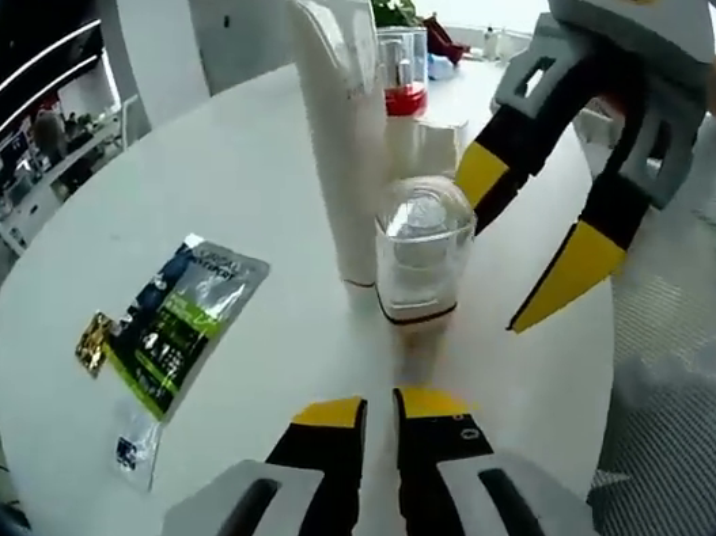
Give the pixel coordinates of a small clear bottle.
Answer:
(421, 258)

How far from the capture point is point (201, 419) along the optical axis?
15.4 centimetres

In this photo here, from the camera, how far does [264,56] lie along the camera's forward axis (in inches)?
89.59

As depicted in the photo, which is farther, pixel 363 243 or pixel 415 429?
pixel 363 243

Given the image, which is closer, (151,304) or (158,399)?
(158,399)

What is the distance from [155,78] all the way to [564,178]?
296.7 centimetres

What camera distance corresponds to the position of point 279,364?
0.180 metres

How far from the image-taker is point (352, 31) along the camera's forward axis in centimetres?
8.3

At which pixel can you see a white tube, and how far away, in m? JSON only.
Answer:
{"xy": [344, 109], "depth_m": 0.093}

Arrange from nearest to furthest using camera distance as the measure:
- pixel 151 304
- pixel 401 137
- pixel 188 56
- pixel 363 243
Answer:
pixel 401 137
pixel 363 243
pixel 151 304
pixel 188 56

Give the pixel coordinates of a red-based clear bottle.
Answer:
(401, 68)

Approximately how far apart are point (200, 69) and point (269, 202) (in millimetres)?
2959

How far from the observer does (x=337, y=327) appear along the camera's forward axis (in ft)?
0.637

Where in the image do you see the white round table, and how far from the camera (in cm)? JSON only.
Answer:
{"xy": [242, 177], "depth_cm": 35.1}

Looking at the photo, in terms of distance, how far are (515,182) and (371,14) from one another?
9.9 cm

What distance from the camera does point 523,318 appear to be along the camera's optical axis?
0.090 meters

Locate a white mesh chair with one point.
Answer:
[705, 380]

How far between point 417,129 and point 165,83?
2.938 metres

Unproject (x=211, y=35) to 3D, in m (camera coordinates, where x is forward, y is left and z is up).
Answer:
(2.100, 1.688, 2.556)

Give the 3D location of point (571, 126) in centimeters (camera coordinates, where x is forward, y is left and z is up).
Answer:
(40.1, -42.0, 27.7)

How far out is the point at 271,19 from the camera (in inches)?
75.99

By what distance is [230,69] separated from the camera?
2.447 meters
